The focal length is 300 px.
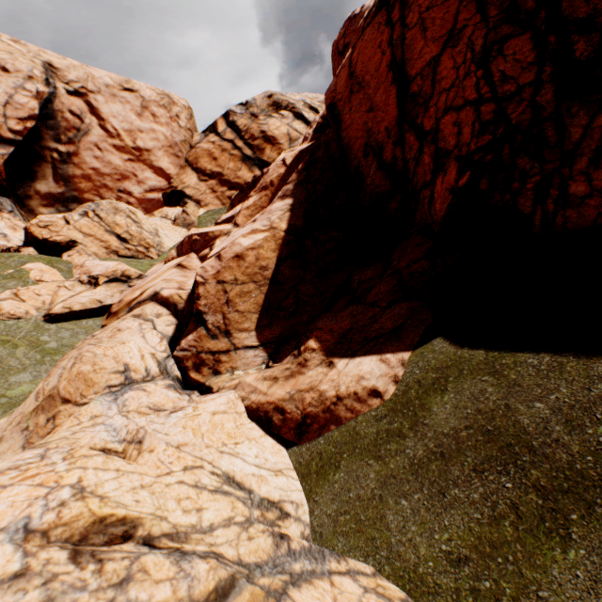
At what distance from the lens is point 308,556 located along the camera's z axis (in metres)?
5.59

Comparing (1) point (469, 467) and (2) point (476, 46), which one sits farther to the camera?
(2) point (476, 46)

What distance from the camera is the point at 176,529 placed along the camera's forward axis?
204 inches

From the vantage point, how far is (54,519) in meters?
4.38

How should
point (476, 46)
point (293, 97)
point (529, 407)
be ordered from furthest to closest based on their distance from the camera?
point (293, 97) > point (476, 46) > point (529, 407)

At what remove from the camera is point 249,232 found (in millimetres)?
13539

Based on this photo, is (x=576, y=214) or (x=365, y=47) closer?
(x=576, y=214)

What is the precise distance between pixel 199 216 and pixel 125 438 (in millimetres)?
29382

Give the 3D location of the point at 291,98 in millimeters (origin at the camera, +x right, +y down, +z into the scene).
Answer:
(-1381, -28348, 42094)

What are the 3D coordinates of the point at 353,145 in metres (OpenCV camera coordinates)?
(2.58, -7.69, 14.88)

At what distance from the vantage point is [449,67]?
33.7ft

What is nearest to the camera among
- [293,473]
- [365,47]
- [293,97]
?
[293,473]

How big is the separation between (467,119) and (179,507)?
1302 cm

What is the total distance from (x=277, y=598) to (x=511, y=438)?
492 centimetres

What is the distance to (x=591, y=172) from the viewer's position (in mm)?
8336

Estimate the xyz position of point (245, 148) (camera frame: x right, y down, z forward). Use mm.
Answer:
(-6718, -18662, 36750)

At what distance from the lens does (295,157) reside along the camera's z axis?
19.2 metres

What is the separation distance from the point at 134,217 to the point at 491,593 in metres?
29.8

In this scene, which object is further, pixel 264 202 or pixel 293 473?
pixel 264 202

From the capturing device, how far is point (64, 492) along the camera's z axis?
4.84 metres

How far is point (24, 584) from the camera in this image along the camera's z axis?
3.46 metres

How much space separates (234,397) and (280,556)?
5.28m

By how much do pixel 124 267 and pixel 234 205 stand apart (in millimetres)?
8795
